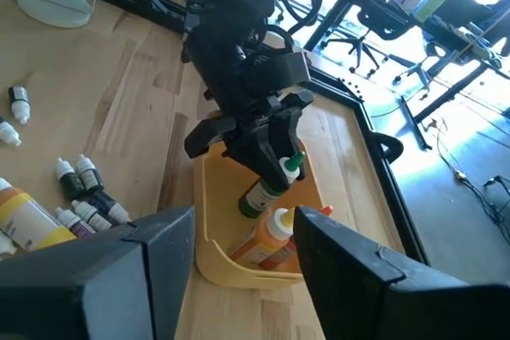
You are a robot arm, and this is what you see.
Going by the picture, should the yellow-tipped dropper bottle at pixel (21, 217) be shifted right or left to make it less off-centre?
=> right
To nest the yellow-tipped dropper bottle at pixel (21, 217) onto the green bottle at pixel (261, 196), which horizontal direction must the yellow-tipped dropper bottle at pixel (21, 217) move as the camera sees it: right or left?
=> right
